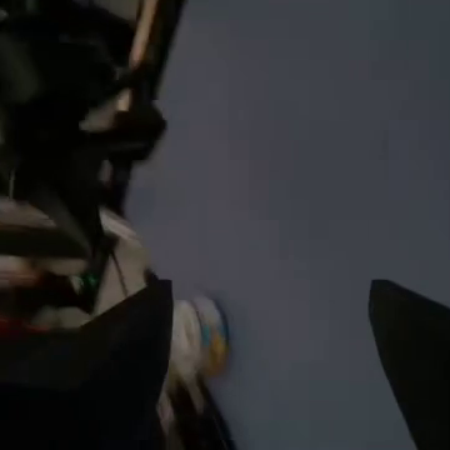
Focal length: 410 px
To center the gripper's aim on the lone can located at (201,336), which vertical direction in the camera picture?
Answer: down
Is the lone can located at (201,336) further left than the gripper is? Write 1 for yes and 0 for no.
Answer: 1
